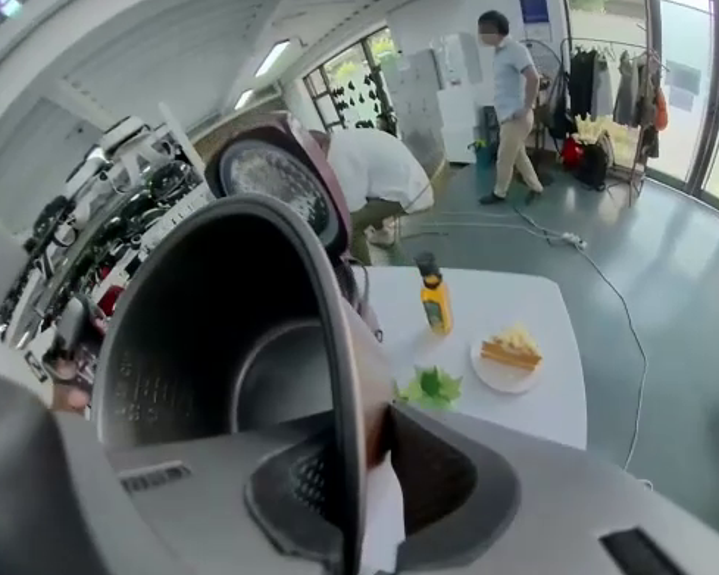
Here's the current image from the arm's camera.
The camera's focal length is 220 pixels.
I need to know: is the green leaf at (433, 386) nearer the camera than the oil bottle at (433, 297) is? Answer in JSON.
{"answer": true}
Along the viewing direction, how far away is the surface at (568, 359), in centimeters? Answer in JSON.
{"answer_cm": 29.6}
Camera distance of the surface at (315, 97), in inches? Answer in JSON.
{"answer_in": 185.7}
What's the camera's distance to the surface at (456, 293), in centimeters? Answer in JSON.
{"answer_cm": 50.9}
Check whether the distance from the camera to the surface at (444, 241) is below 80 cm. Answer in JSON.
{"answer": false}
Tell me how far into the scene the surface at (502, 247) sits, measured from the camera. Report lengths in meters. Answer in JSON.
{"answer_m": 1.485}
